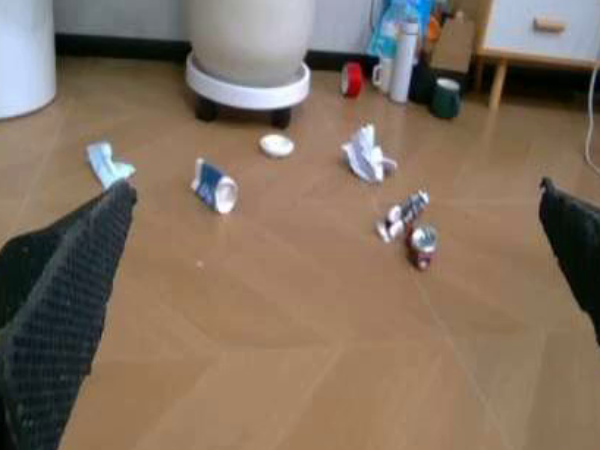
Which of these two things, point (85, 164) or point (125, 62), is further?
point (125, 62)

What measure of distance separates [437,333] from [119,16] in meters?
1.439

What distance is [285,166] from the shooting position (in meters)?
1.273

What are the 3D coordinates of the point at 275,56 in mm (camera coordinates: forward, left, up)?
(1333, 74, 366)

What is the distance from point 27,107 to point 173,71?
0.549m

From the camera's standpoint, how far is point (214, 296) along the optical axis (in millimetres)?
870

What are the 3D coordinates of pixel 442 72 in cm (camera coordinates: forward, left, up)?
(173.6, -52.6, 42.7)

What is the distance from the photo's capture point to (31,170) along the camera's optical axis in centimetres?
109.3

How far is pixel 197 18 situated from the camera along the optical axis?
1.340 m

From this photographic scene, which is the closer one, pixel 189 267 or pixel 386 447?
pixel 386 447

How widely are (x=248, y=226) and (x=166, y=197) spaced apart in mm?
210

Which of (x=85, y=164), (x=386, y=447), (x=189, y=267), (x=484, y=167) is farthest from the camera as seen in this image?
(x=484, y=167)

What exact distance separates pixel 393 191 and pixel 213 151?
49.6 cm

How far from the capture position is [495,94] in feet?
5.984

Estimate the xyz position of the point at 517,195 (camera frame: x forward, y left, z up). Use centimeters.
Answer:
(132.8, -60.6, 6.4)

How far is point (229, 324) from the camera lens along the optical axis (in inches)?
32.53

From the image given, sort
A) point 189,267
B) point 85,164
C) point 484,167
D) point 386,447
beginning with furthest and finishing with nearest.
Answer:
point 484,167 → point 85,164 → point 189,267 → point 386,447

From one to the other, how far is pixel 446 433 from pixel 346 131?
0.906 meters

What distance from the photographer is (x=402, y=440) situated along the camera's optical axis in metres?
0.705

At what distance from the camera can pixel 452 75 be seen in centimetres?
174.6

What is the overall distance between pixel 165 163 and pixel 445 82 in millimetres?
1032

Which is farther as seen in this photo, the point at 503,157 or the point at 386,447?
the point at 503,157

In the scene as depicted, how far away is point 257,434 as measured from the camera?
2.224 feet
